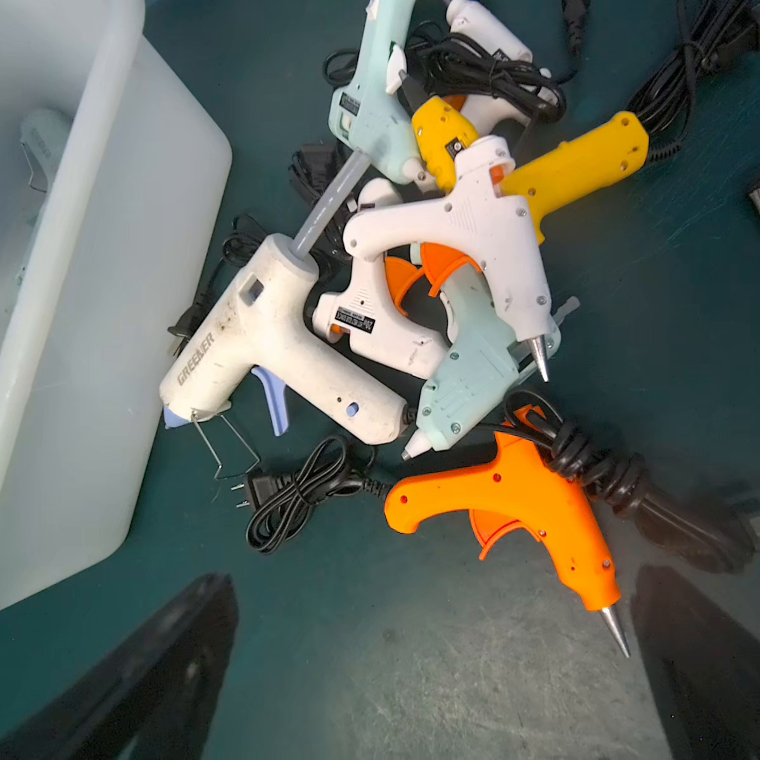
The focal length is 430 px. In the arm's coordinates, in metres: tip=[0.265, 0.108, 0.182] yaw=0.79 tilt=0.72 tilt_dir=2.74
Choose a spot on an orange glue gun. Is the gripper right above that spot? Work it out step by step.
Orange glue gun: pixel (512, 494)
Spot straight below the gripper: (512, 511)
Error right in the image ≈ 0.000 m
Error up in the image ≈ 0.008 m
Image right, in the arm's axes = (cos(yaw), sin(yaw)) = (cos(0.79), sin(0.79)) = (0.704, 0.710)
Image up, in the arm's axes = (-sin(yaw), cos(yaw)) = (-0.710, 0.704)
Move = error right * image right + error up * image up = 0.000 * (0.704, 0.710) + 0.008 * (-0.710, 0.704) = (-0.006, 0.006) m
Target = tip + move = (0.265, 0.108) + (-0.006, 0.006) = (0.259, 0.114) m
Distance to move = sqrt((-0.006)^2 + 0.006^2) = 0.008 m
Lined up (within 0.02 m)? 0.008 < 0.02, so yes
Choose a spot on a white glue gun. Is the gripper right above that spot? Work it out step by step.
White glue gun: pixel (251, 330)
Spot straight below the gripper: (512, 511)
Error right in the image ≈ -0.163 m
Error up in the image ≈ 0.102 m
Image right, in the arm's axes = (cos(yaw), sin(yaw)) = (cos(0.79), sin(0.79)) = (0.704, 0.710)
Image up, in the arm's axes = (-sin(yaw), cos(yaw)) = (-0.710, 0.704)
Move = error right * image right + error up * image up = -0.163 * (0.704, 0.710) + 0.102 * (-0.710, 0.704) = (-0.187, -0.044) m
Target = tip + move = (0.265, 0.108) + (-0.187, -0.044) = (0.078, 0.064) m
Distance to move = sqrt((-0.187)^2 + (-0.044)^2) = 0.192 m
Lined up (within 0.02 m)? 0.192 >= 0.02, so no
